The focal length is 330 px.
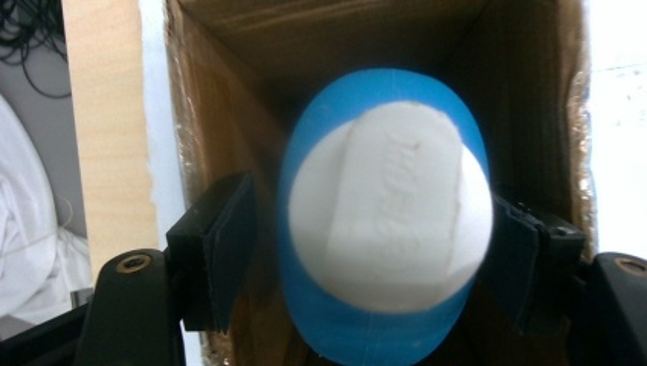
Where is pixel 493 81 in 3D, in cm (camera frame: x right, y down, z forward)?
(5.8, -3.5, 11.2)

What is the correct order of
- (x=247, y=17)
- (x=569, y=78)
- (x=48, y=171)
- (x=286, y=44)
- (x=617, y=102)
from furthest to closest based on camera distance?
(x=48, y=171) > (x=617, y=102) > (x=286, y=44) > (x=247, y=17) > (x=569, y=78)

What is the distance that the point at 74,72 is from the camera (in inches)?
11.60

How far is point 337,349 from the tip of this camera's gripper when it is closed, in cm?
5.0

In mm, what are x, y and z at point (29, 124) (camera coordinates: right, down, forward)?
(-922, -185, 1030)

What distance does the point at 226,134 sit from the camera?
0.11m

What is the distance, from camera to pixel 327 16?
10.2cm

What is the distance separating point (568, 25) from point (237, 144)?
0.10 m

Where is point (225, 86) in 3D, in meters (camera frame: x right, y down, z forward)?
(-0.033, -0.033, 0.111)

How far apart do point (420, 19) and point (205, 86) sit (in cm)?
7.4

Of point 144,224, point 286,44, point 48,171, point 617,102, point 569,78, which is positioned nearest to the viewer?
point 569,78

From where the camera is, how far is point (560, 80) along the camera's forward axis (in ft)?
0.26

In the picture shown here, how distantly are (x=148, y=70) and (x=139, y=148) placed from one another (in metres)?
0.07

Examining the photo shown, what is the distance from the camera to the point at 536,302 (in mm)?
69

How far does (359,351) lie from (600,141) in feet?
0.79

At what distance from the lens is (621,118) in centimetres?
21.9

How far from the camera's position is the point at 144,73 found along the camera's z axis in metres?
0.27

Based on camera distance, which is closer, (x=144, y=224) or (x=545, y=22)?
(x=545, y=22)

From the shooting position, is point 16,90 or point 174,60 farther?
point 16,90

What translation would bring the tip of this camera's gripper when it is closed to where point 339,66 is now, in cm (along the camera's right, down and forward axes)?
(-0.3, -5.8, 3.0)

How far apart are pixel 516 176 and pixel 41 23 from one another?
134.4 cm

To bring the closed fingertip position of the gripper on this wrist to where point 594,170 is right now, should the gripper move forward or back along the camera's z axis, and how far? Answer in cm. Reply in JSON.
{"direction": "forward", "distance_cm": 10.9}

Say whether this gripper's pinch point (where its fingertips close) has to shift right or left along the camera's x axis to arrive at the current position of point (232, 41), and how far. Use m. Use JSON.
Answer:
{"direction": "left", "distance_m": 0.040}

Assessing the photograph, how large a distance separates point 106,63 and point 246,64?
233 mm

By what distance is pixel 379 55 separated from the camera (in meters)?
0.14

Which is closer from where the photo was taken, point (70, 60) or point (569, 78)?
point (569, 78)

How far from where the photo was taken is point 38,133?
3.365ft
